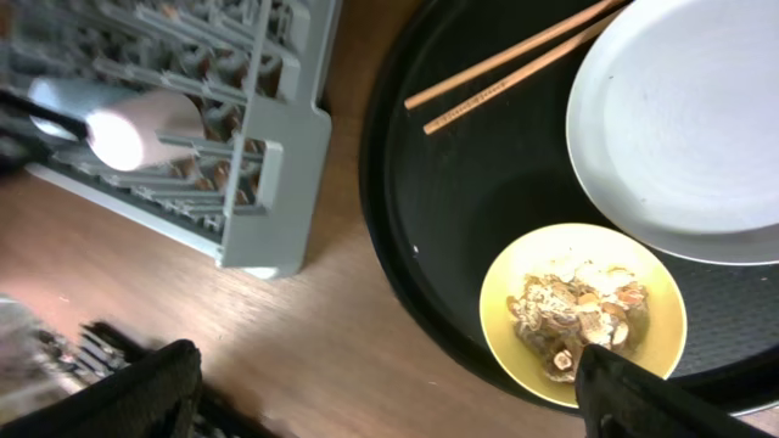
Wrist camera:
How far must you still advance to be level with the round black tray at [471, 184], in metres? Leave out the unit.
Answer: 0.238
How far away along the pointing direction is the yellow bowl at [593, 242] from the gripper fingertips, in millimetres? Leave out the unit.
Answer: 157
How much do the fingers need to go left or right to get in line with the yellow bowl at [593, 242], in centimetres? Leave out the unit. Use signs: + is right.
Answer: 13.5
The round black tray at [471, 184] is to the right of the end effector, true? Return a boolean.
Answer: true
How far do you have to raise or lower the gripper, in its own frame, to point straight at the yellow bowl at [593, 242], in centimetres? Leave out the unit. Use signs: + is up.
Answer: -5.1
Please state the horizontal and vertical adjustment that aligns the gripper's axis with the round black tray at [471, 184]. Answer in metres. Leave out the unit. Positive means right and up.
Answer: [0.069, -0.039]
